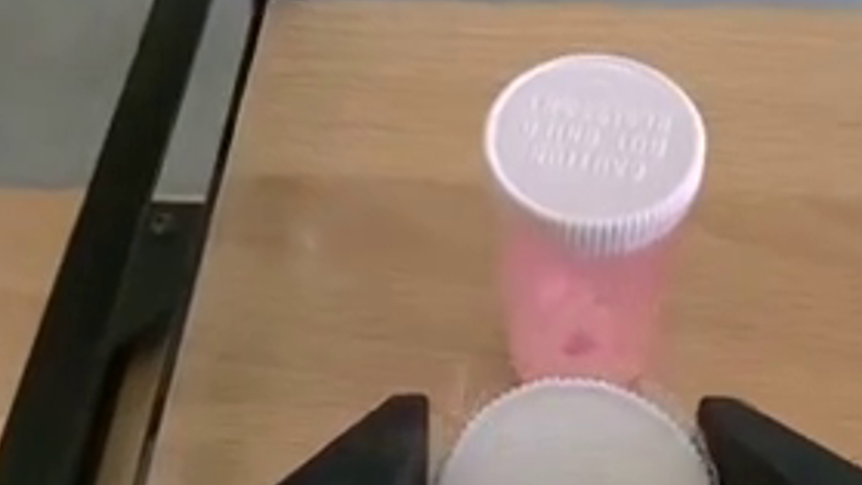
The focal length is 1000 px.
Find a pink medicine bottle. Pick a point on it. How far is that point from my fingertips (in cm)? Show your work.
Where the fingertips would meet: pixel (562, 458), depth ≈ 11.0 cm
Pink medicine bottle: pixel (594, 122), depth ≈ 12.5 cm
Ahead = object depth - fingertip depth = 12.5 - 11.0 = 1.5 cm
Right of the fingertips ≈ 0.5 cm
Down from the fingertips ≈ -3.9 cm
Distance = sqrt(ahead^2 + right^2 + down^2) = sqrt(1.5^2 + 0.5^2 + (-3.9)^2) = 4.2 cm
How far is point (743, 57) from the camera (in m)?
0.205
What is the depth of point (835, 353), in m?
0.174
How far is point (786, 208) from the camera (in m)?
0.188
